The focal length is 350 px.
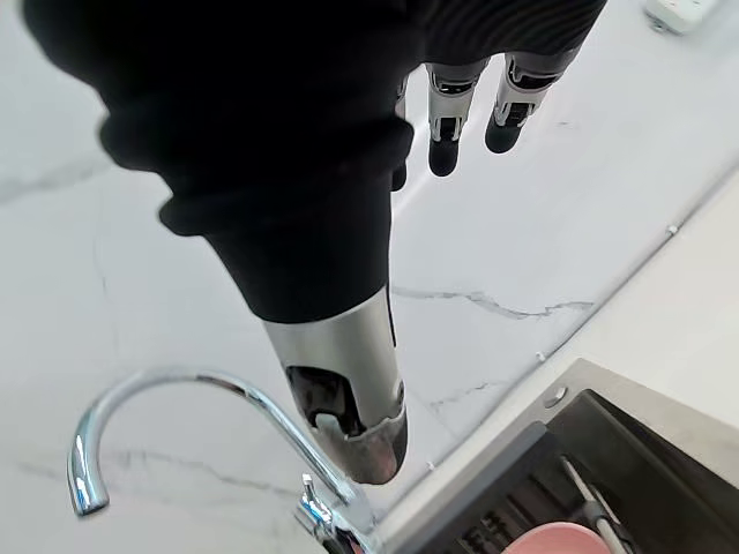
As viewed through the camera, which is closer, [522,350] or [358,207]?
[358,207]

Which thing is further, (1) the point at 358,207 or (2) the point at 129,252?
(2) the point at 129,252

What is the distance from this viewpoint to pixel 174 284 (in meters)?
0.426

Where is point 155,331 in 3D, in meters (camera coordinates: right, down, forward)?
(-0.251, 0.049, 0.426)

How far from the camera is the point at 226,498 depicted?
0.467 m

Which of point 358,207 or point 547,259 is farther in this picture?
point 547,259

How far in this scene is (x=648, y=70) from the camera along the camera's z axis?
0.481m

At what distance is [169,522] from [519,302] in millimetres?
546

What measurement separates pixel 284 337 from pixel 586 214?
1.755 feet

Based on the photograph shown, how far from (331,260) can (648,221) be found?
0.564 m

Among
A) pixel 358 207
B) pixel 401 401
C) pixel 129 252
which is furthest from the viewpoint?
pixel 129 252

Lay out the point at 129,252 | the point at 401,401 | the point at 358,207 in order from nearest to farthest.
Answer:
1. the point at 358,207
2. the point at 401,401
3. the point at 129,252

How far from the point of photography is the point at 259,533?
48.0cm

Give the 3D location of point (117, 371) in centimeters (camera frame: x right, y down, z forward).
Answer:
(-29.3, 9.5, 41.9)

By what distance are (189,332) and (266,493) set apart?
0.244 metres

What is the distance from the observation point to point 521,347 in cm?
46.7

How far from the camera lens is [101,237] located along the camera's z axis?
0.421 meters

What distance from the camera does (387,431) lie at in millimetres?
81

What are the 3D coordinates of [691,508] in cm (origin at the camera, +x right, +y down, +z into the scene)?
(15.3, 10.0, 15.7)

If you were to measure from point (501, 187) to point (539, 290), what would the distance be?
0.157m

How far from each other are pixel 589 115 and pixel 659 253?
214mm

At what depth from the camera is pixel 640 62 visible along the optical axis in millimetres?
485

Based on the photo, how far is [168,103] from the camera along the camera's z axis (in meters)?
0.041
